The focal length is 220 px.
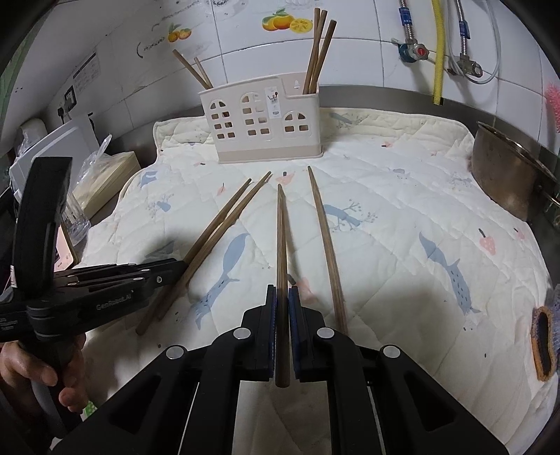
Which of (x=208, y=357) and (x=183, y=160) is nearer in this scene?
(x=208, y=357)

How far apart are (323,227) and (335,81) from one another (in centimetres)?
34.5

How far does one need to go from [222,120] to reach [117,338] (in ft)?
1.12

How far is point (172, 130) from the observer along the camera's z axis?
0.42 meters

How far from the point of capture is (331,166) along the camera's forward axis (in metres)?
0.30

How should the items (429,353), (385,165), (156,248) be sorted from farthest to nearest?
(385,165) > (156,248) > (429,353)

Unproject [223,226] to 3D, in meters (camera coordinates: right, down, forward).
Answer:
(-0.060, -0.013, 0.227)

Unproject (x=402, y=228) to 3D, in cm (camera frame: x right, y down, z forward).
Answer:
(12.3, -1.0, 18.9)

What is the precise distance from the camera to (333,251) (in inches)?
7.14

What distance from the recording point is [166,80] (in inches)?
14.54

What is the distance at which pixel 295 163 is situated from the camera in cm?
32.7

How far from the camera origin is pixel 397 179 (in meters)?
0.26

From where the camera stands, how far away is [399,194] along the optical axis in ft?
0.76

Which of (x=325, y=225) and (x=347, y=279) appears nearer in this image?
(x=347, y=279)

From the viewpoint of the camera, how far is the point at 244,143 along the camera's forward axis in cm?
33.7

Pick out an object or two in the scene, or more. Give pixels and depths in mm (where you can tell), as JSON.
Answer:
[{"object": "steel table", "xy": [385, 96], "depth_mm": 320}, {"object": "metal pot", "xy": [508, 175]}]

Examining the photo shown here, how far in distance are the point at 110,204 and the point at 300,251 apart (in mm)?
460

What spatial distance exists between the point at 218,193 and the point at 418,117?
1.355 feet
